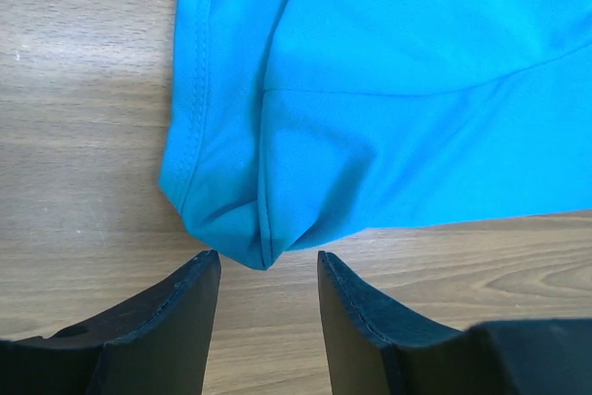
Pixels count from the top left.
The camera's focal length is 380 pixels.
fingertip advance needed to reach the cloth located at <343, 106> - 6 centimeters
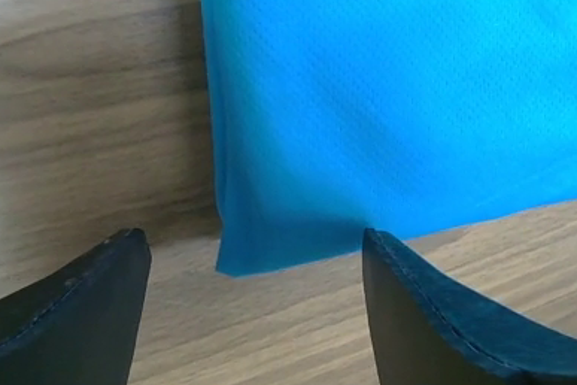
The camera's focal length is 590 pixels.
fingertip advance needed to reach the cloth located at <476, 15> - 3 centimeters
